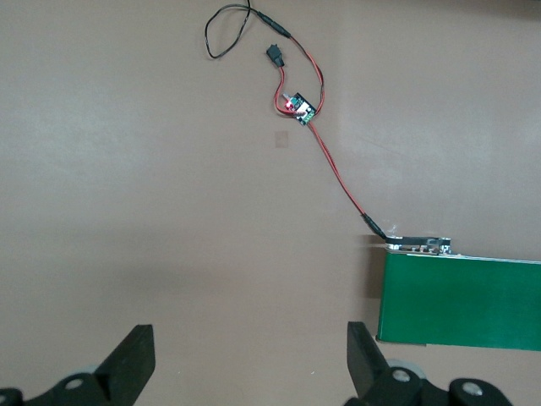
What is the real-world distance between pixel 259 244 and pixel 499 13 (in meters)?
0.591

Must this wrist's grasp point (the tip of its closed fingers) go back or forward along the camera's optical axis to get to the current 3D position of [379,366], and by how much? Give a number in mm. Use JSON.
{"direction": "back", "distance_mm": 50}

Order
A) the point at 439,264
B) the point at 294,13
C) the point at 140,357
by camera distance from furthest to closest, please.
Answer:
1. the point at 294,13
2. the point at 439,264
3. the point at 140,357

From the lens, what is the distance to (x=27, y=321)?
59.8 centimetres

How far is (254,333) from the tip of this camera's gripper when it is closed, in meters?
0.478

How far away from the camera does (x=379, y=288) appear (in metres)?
0.607

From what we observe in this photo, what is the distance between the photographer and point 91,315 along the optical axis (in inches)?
23.64

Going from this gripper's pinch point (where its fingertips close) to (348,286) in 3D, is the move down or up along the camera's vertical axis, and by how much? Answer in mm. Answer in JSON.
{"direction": "down", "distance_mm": 85}

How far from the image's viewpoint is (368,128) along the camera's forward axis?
58.7 cm

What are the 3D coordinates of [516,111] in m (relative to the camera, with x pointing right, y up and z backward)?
(0.441, 0.173, -0.589)

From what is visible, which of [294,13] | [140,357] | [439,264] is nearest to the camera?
[140,357]

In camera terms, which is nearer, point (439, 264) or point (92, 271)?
point (439, 264)

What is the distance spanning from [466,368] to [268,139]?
0.572 metres

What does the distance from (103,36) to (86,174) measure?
0.798ft

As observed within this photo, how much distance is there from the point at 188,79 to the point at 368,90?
320 millimetres

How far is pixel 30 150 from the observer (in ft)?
1.896

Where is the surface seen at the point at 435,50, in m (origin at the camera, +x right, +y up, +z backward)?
(0.290, 0.279, -0.579)

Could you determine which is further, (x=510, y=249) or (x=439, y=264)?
(x=510, y=249)

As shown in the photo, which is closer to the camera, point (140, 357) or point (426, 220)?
point (140, 357)

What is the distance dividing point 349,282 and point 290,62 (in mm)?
413

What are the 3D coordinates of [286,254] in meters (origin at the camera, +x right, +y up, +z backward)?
(0.024, -0.087, -0.600)

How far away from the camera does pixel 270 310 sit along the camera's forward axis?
60.6 cm

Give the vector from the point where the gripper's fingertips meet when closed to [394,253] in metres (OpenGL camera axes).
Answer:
(0.208, -0.014, -0.370)

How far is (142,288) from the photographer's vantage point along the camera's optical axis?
0.599m

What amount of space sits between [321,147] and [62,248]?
0.503 m

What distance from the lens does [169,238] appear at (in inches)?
23.39

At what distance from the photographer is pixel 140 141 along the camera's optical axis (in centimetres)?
58.2
